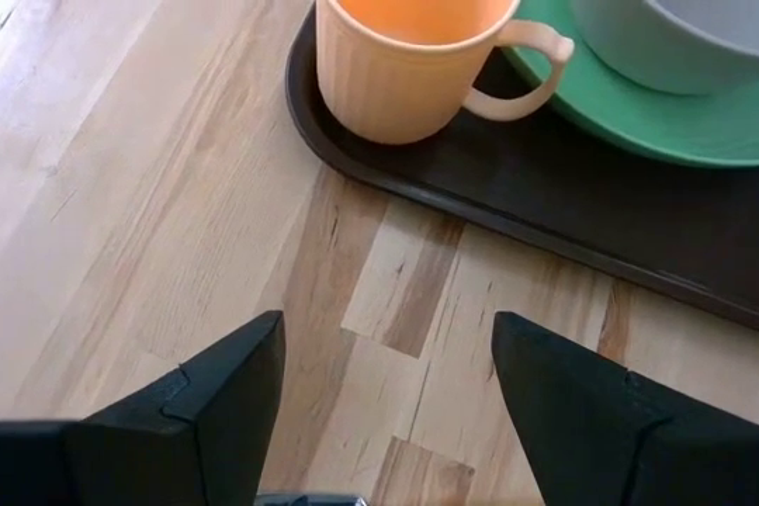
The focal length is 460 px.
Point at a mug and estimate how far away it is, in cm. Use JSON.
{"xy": [415, 63], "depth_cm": 18.5}
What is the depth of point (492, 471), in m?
0.223
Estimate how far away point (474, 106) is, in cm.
24.8
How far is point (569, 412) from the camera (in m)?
0.076
